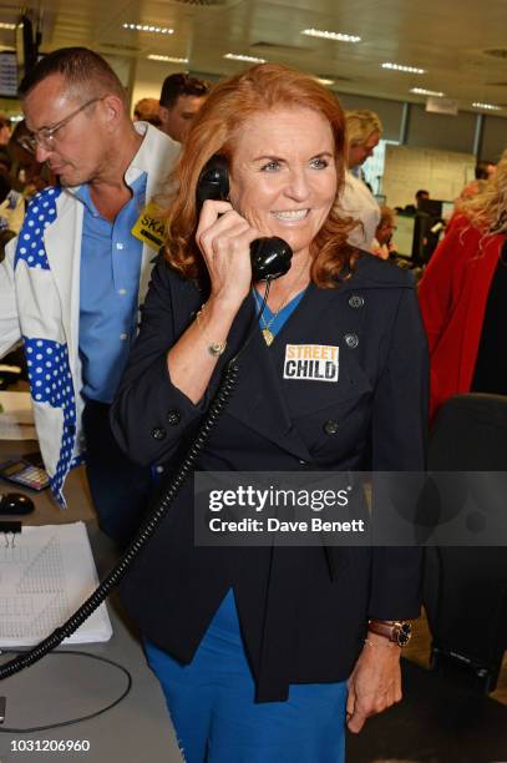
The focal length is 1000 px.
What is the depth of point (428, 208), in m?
13.172
